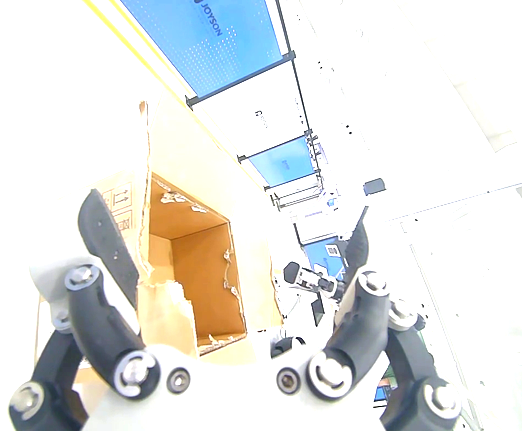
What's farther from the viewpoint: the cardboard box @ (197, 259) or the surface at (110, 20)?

The surface at (110, 20)

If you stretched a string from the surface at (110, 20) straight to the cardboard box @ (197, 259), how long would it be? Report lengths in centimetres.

202 centimeters

